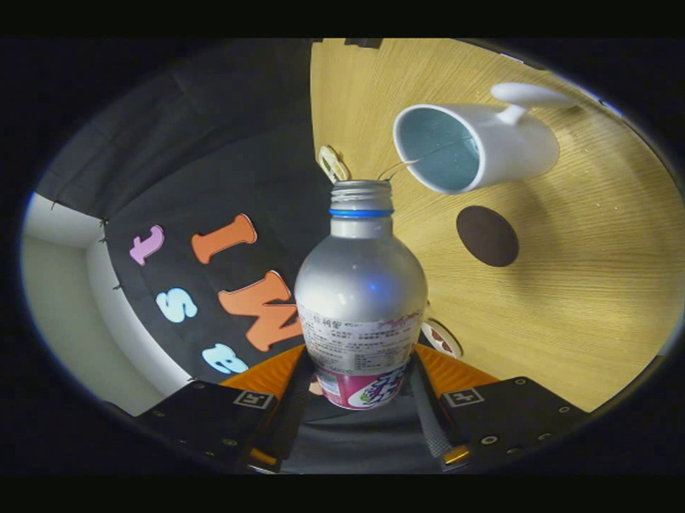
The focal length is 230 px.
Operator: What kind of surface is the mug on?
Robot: It is on a light wooden tabletop with visible grain.
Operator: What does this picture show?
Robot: It shows a wide-angle view of a gripper holding a silver bottle beside a white mug, with colourful letters on black cloth to one side.
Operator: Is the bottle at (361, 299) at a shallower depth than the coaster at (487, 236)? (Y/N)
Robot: Y.
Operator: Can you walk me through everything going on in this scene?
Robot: A gripper is holding an open silver bottle with a printed label, near a white mug with a blue-green inside. A dark round piece lies on the light wood nearby. On the left, colourful letters stand out against black fabric.
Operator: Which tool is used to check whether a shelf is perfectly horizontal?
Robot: A spirit level
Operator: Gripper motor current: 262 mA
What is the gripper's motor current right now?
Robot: 262 mA
